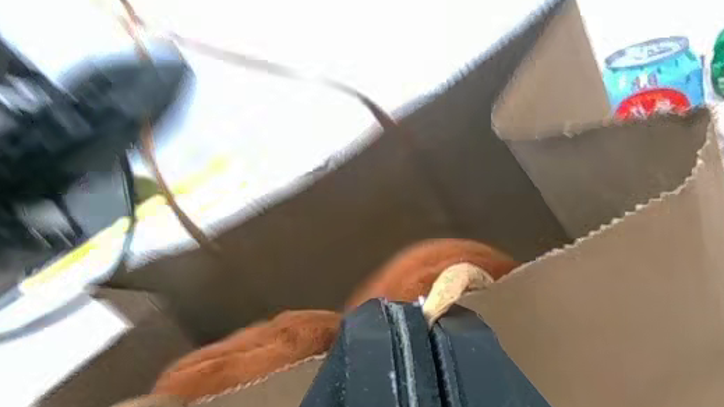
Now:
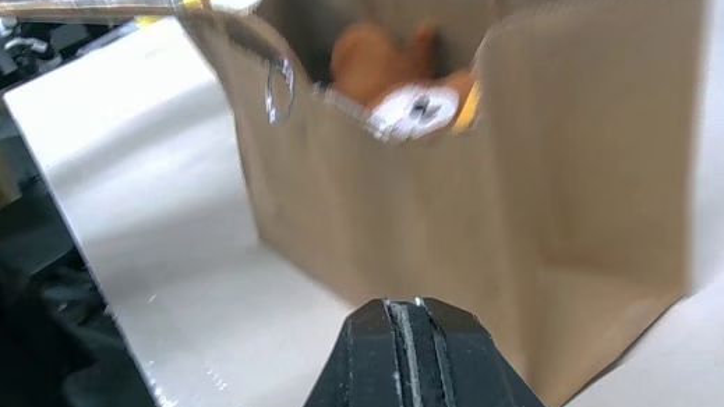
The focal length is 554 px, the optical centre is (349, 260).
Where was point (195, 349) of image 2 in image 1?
out of view
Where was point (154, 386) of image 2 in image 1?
out of view
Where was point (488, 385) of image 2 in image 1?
on the gripper
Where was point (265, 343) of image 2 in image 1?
out of view
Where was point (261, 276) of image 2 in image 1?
out of view
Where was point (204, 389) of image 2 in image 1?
out of view
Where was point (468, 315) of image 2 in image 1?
on the gripper
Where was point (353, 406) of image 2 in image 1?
on the gripper
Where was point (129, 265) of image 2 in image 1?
out of view
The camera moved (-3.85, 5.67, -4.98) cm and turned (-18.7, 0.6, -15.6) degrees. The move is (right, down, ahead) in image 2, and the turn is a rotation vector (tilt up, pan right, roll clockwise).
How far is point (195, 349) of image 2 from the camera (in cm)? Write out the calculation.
In image 1: out of view, so can't triangulate
Depth: about 30.2 cm
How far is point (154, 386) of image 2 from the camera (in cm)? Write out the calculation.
In image 1: out of view, so can't triangulate
Depth: about 28.9 cm
